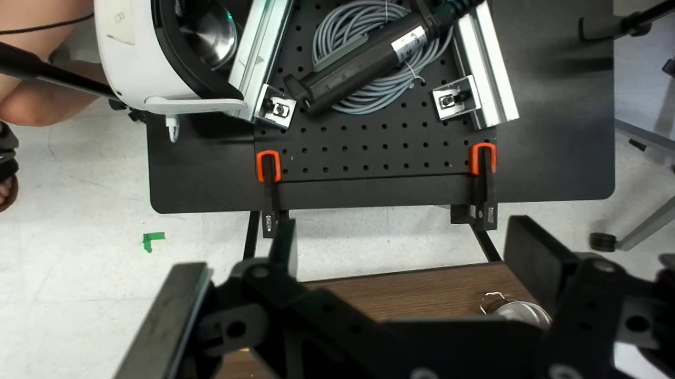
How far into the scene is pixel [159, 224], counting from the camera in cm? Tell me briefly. Estimated at 128.9 centimeters.
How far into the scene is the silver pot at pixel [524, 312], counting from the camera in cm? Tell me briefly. Estimated at 55.0 centimeters.
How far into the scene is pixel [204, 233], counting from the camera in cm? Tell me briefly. Estimated at 128.6 centimeters.
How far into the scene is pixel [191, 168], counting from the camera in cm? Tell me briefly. Estimated at 53.5 centimeters.
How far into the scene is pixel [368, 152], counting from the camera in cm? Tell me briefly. Estimated at 51.0 centimeters.
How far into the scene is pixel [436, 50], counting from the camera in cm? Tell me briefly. Estimated at 49.4 centimeters.
